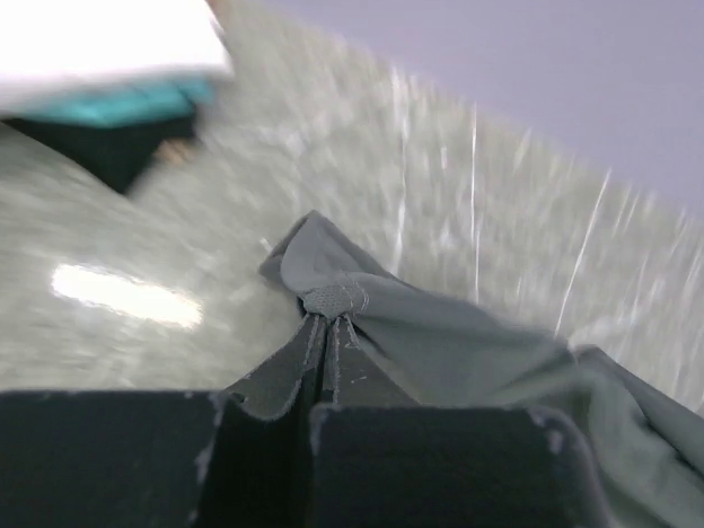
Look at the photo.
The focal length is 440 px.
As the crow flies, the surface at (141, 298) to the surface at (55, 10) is 23.5 cm.
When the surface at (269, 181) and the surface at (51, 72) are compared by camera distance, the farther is the surface at (269, 181).
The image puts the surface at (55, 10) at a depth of 32.1 cm.
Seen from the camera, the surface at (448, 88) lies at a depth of 57.3 cm.
